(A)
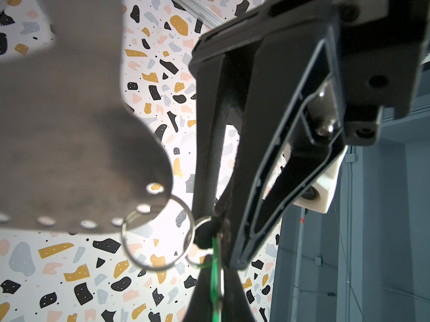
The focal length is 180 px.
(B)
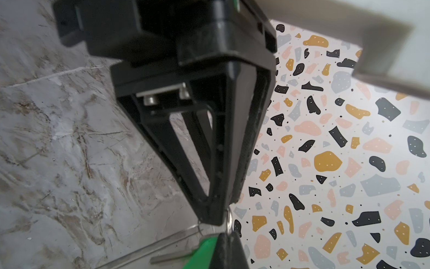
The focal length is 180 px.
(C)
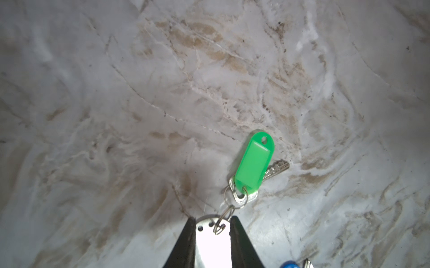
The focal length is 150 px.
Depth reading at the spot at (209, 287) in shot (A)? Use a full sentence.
The camera depth at the spot at (209, 287) in shot (A) is 0.07 metres.
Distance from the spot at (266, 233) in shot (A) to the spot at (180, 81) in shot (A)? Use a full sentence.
The spot at (266, 233) in shot (A) lies at a distance from the spot at (180, 81) in shot (A) of about 0.59 metres.
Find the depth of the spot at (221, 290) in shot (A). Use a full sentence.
The distance from the camera to the spot at (221, 290) in shot (A) is 0.07 metres.
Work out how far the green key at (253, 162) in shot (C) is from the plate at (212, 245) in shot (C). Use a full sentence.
The green key at (253, 162) in shot (C) and the plate at (212, 245) in shot (C) are 0.07 metres apart.
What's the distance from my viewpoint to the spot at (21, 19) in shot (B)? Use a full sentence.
The estimated depth of the spot at (21, 19) in shot (B) from the camera is 0.38 metres.
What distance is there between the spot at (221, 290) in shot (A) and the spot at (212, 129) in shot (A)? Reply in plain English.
Straight-line distance, the spot at (221, 290) in shot (A) to the spot at (212, 129) in shot (A): 0.06 metres.
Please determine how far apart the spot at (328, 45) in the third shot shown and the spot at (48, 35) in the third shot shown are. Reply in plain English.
Straight-line distance, the spot at (328, 45) in the third shot shown to the spot at (48, 35) in the third shot shown: 0.22 metres.
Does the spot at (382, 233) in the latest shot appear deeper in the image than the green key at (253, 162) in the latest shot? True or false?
true
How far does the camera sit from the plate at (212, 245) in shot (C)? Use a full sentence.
In camera coordinates, the plate at (212, 245) in shot (C) has a depth of 0.12 metres.
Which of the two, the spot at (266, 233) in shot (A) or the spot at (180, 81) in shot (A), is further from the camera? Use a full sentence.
Out of the spot at (266, 233) in shot (A) and the spot at (180, 81) in shot (A), the one further from the camera is the spot at (180, 81) in shot (A).
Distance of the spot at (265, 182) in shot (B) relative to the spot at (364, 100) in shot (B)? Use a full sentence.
As the crow flies, the spot at (364, 100) in shot (B) to the spot at (265, 182) in shot (B) is 0.35 metres.
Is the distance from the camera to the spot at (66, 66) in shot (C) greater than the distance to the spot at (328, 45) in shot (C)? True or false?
false
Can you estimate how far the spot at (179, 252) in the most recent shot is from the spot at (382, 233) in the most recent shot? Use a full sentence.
The distance separating the spot at (382, 233) in the most recent shot and the spot at (179, 252) in the most recent shot is roughly 0.20 metres.
